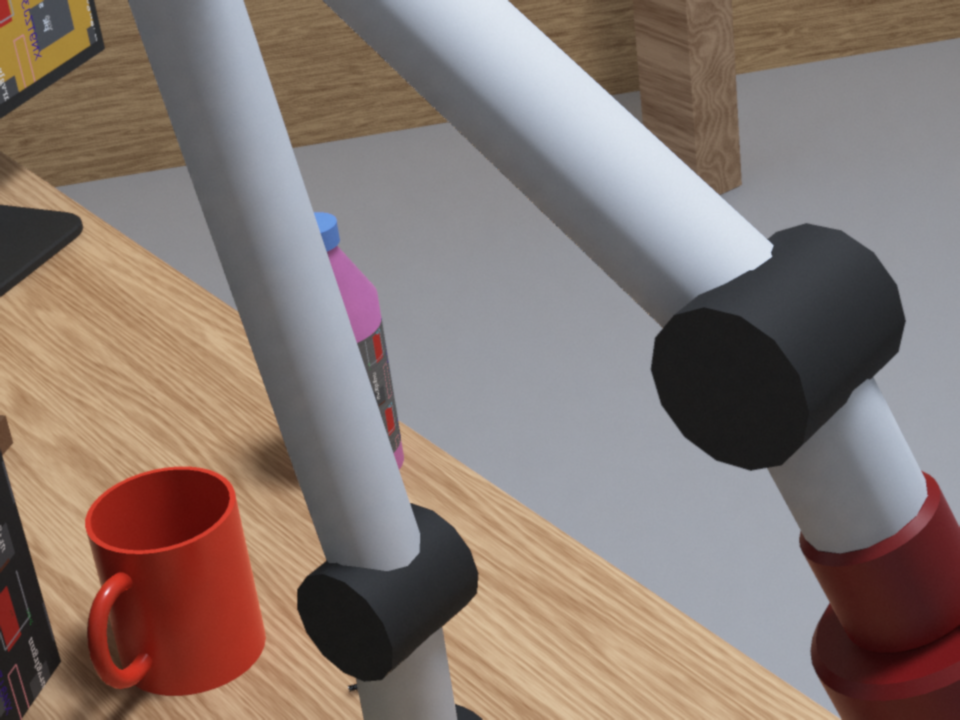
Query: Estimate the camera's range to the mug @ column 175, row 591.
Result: approximately 1.032 m
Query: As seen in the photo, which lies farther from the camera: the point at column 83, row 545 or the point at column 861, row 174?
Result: the point at column 861, row 174
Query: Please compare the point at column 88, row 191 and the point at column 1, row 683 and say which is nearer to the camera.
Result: the point at column 1, row 683
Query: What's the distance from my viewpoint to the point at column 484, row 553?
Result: approximately 1.147 m
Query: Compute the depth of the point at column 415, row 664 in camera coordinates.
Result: approximately 0.906 m
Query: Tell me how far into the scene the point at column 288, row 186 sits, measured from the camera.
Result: approximately 0.821 m
